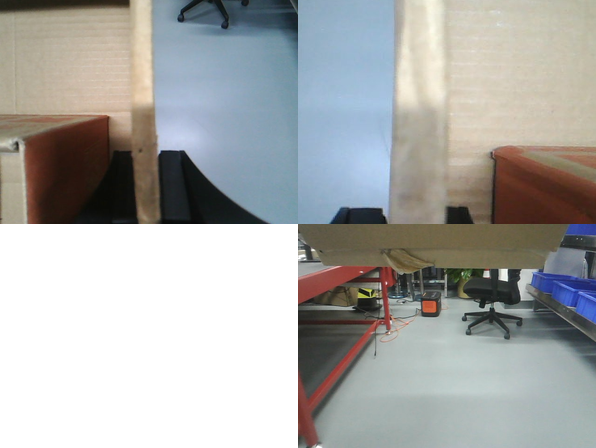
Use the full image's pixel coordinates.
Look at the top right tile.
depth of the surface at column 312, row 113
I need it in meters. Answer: Around 1.041 meters
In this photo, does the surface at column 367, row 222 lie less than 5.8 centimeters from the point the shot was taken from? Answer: No
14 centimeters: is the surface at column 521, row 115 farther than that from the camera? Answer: Yes
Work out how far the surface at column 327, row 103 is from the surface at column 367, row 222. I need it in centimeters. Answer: Around 100.3 centimeters
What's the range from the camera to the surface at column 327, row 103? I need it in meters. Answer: Around 1.057 meters
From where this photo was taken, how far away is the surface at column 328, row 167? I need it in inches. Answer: Around 40.3 inches
